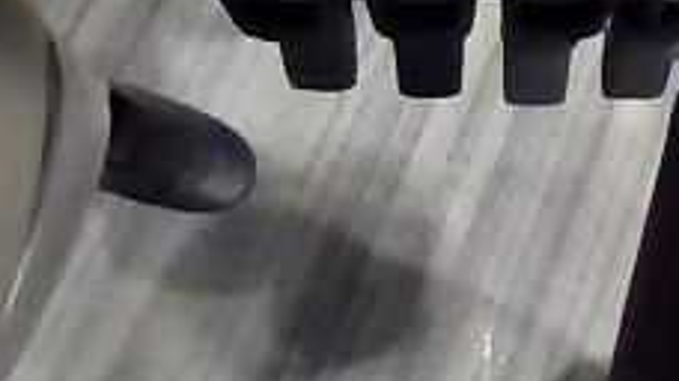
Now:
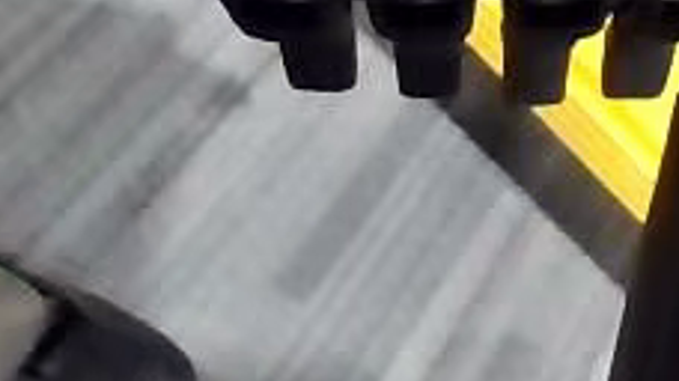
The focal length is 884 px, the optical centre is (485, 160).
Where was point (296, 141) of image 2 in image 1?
out of view
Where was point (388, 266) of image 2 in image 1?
hidden
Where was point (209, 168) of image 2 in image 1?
out of view
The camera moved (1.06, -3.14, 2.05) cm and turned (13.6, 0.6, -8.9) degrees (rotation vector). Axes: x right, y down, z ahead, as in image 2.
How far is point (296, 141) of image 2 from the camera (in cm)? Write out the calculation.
Match in image 1: out of view, so can't triangulate
Depth ~ 63.5 cm
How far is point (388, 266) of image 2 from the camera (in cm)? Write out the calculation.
Match in image 1: hidden, so can't triangulate
Depth ~ 66.1 cm
